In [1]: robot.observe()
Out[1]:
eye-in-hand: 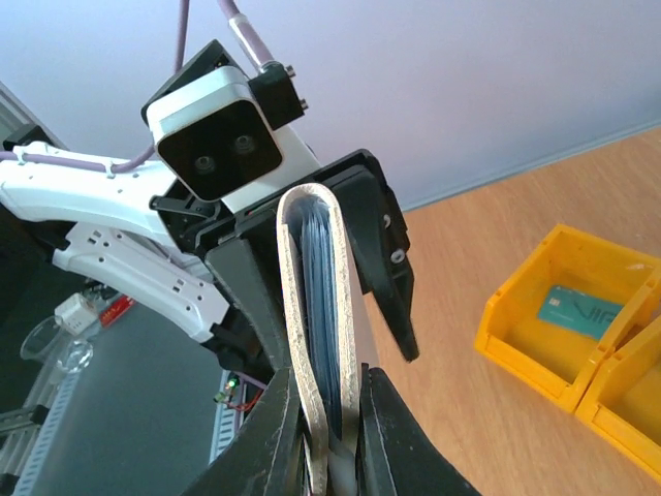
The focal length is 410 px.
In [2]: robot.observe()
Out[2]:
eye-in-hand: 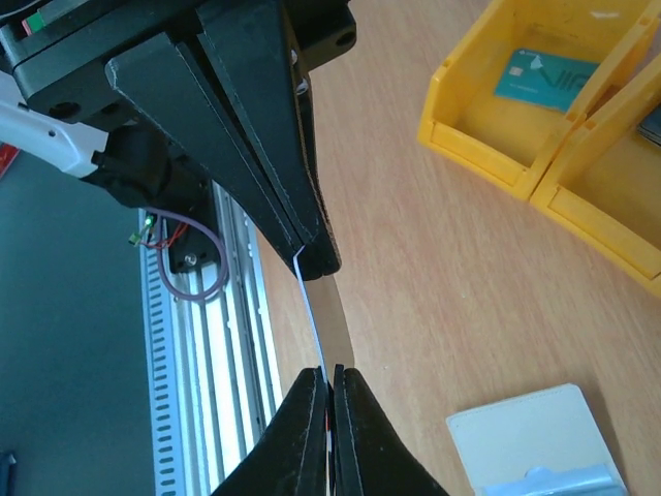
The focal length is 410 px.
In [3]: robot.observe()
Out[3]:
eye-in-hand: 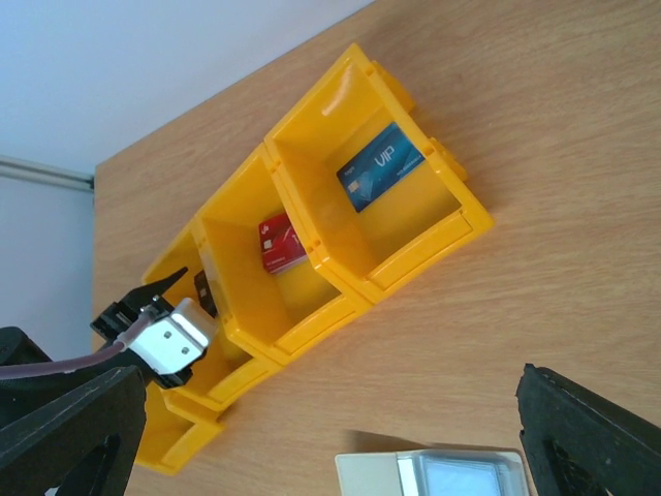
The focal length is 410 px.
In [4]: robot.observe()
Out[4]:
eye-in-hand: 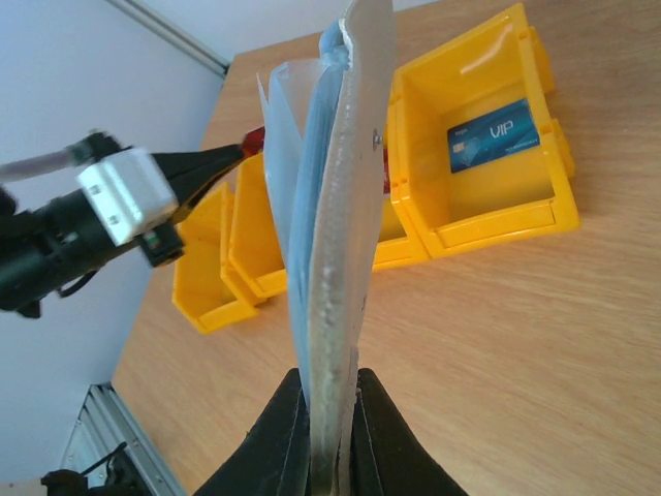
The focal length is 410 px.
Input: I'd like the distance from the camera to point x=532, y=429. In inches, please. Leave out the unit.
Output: 11.8
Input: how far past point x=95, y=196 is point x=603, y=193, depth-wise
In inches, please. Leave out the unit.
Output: 3.5
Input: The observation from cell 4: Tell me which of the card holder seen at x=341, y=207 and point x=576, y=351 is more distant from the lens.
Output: point x=576, y=351
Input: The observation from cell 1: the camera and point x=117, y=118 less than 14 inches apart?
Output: no
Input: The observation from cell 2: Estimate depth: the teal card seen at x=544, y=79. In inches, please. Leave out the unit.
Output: 15.4
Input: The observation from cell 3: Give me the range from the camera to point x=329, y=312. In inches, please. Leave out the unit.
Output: 14.2
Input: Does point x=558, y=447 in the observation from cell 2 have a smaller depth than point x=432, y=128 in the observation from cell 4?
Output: yes
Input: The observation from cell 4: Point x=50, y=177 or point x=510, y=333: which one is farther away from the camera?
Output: point x=50, y=177
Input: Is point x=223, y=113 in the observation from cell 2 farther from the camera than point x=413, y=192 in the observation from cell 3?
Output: no
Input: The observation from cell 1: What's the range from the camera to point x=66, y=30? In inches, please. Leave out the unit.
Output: 22.2
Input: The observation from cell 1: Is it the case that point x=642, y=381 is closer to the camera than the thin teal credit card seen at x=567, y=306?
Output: yes
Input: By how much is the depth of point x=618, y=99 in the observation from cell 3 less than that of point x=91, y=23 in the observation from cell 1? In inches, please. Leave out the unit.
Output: 10.9
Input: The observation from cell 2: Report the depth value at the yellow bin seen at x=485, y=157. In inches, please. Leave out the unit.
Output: 14.0
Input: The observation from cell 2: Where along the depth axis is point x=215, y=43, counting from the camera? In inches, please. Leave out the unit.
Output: 3.8
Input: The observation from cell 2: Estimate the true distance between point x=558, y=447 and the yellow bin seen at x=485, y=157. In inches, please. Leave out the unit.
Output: 9.4
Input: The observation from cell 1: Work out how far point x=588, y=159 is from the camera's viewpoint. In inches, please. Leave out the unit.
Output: 25.2
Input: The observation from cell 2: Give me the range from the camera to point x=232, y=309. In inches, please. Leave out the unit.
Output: 18.2
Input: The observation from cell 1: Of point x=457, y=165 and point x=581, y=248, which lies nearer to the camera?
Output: point x=581, y=248
